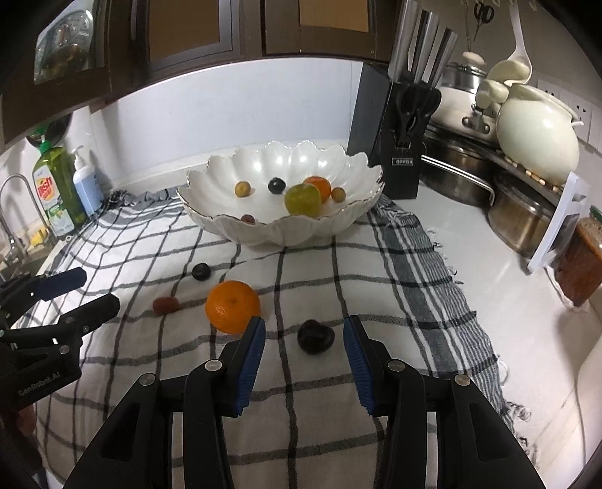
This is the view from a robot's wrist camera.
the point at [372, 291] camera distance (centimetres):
22.4
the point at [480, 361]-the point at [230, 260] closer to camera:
point at [480, 361]
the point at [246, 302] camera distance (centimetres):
18.0
